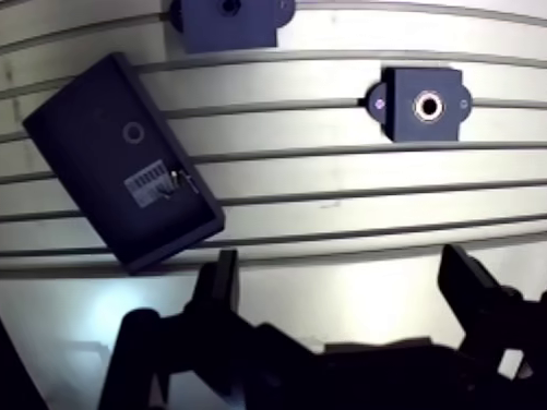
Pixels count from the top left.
the spot at (354,243) camera range: 18.8 in
Euclidean the spot at (354,243)–the spot at (370,76): 7.5 in
the spot at (240,256) observed depth: 18.9 in
the spot at (49,255) z-depth: 18.4 in
viewer distance to the spot at (72,41): 14.4 in
the spot at (72,41)–the spot at (49,255) distance: 10.3 in
direct distance the spot at (387,26)–the spot at (240,256): 11.7 in
deeper object, the spot at (387,26) vs the spot at (226,263): the spot at (387,26)
